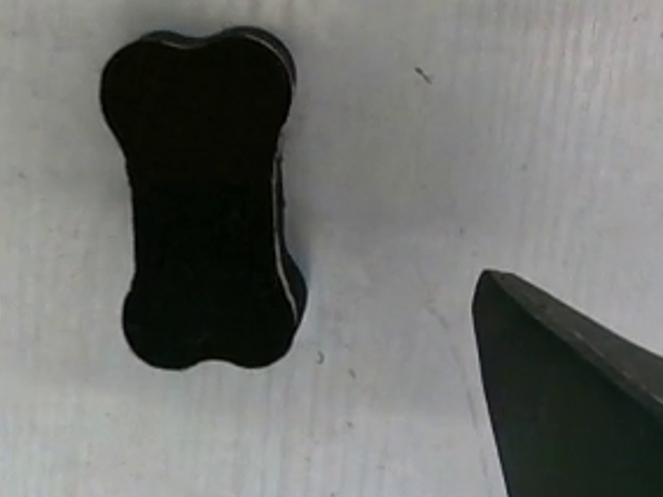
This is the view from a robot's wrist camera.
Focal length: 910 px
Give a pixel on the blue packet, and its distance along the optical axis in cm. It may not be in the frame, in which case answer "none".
none
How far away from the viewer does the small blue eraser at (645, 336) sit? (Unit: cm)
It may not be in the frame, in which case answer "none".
none
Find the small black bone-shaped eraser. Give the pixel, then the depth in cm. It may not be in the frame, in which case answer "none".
(201, 204), 18.6 cm
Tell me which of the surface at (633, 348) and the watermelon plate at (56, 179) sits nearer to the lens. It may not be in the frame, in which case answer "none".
none
